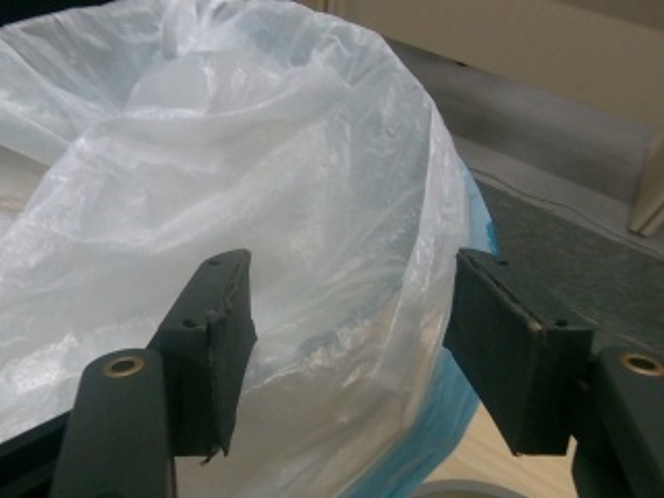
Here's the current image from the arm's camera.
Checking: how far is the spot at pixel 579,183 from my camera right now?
roughly 1.63 m
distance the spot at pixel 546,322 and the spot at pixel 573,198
roughly 1.70 m
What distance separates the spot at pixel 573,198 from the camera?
roughly 1.56 m
